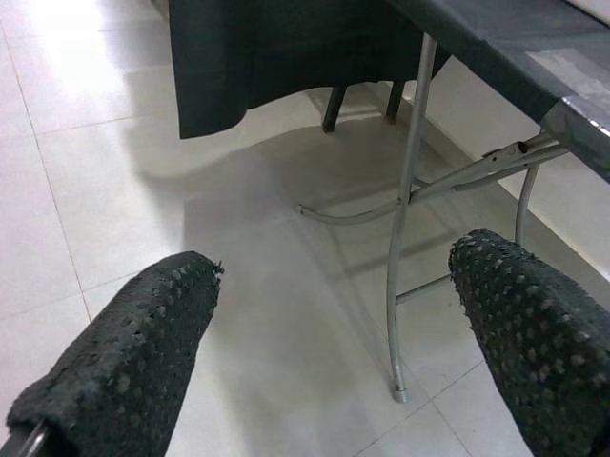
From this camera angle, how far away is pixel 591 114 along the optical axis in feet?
0.703

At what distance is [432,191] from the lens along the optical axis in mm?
672

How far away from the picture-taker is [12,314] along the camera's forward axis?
743 mm

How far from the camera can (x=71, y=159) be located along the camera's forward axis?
0.994 meters

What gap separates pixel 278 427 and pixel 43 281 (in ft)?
1.835

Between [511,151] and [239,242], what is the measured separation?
2.013ft

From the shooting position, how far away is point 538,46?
0.260 meters

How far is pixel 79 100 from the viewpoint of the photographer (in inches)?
44.87

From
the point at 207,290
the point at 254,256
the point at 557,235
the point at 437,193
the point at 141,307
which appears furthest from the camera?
the point at 557,235

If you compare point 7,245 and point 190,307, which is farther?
point 7,245

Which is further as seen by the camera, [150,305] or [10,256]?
[10,256]

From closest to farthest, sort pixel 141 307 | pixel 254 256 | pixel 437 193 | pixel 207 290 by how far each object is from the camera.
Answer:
pixel 141 307
pixel 207 290
pixel 437 193
pixel 254 256

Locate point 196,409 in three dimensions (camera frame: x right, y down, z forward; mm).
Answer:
(-210, 335, 707)

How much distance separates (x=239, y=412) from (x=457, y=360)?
1.595ft

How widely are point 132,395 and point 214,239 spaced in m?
0.888

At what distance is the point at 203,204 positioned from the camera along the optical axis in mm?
984

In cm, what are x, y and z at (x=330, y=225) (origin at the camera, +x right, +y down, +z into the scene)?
(5.0, -0.5, 103.3)

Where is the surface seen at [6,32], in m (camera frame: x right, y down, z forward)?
(-1.002, -0.637, 1.276)

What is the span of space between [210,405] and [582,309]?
0.760 m

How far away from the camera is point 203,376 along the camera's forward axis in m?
0.744

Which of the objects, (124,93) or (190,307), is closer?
(190,307)

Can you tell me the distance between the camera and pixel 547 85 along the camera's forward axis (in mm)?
230

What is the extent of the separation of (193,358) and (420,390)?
82.9 centimetres
